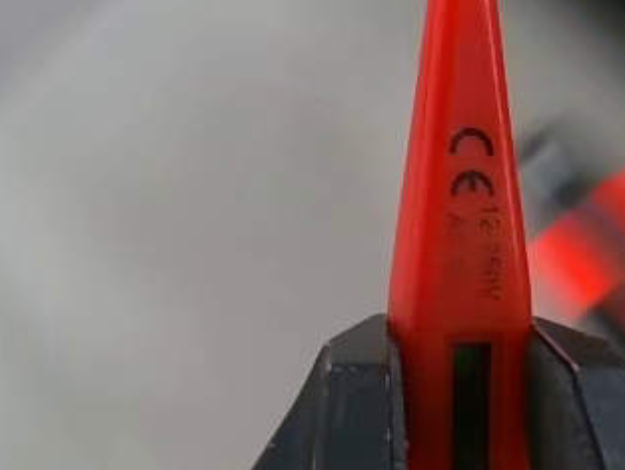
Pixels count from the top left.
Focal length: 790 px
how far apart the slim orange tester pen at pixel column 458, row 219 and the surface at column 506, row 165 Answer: 0.008 metres
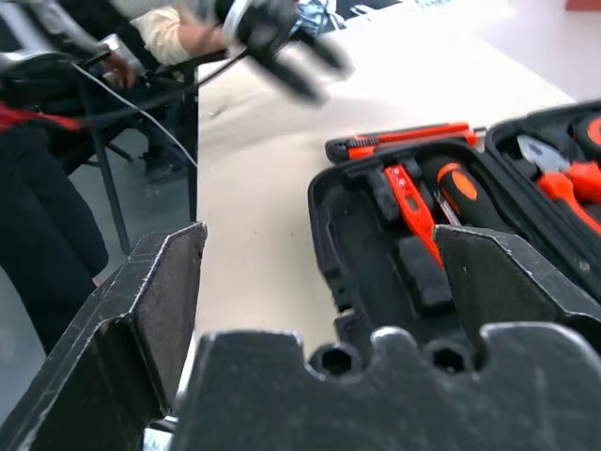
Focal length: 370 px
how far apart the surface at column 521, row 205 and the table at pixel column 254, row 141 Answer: 0.279 metres
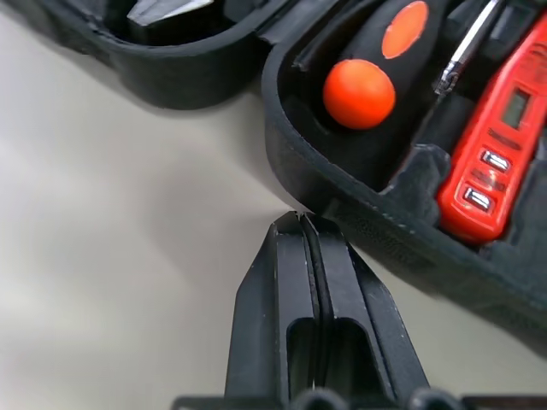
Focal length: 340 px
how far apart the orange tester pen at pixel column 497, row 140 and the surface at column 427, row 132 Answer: 0.019 metres
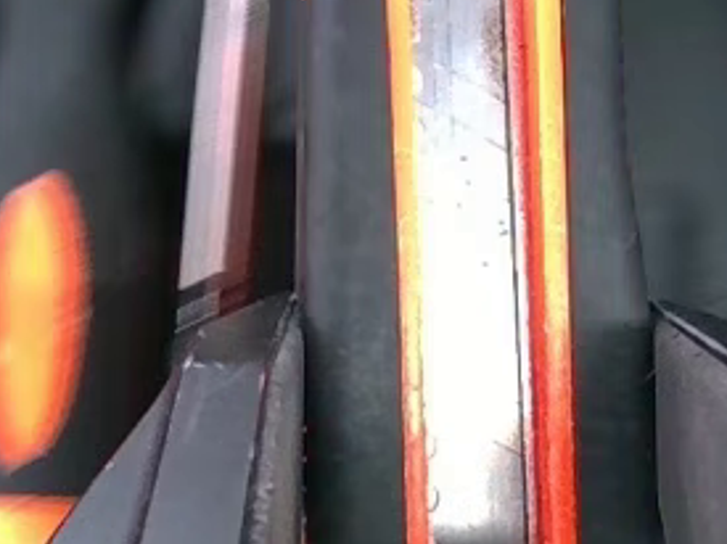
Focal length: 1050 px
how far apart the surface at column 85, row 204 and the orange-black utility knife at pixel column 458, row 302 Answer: 0.051 metres
